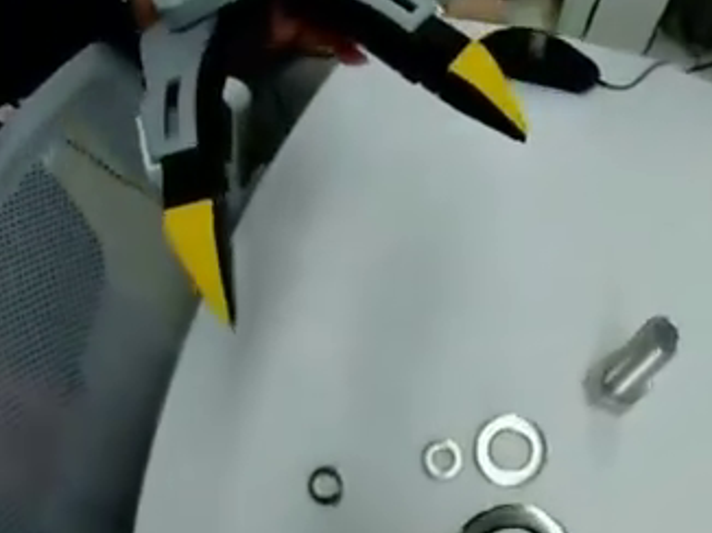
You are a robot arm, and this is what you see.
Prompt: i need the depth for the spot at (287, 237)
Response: Approximately 29.5 centimeters

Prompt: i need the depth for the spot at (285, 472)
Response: Approximately 21.4 centimeters

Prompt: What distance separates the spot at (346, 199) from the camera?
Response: Approximately 30.5 centimeters

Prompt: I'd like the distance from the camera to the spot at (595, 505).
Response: Approximately 17.7 centimeters

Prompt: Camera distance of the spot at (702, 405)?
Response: Approximately 19.2 centimeters

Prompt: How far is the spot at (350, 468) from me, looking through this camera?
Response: Approximately 21.0 centimeters

